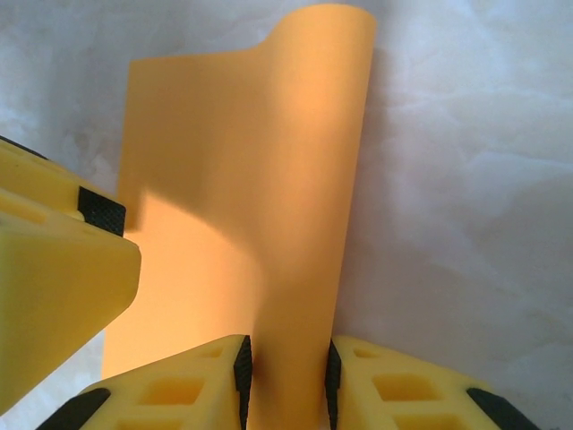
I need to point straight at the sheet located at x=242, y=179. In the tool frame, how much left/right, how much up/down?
left 1.4 centimeters; up 3.8 centimeters
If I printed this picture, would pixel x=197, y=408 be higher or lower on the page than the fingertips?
lower
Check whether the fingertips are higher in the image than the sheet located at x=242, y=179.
no
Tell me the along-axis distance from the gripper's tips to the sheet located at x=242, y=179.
2.9 centimeters
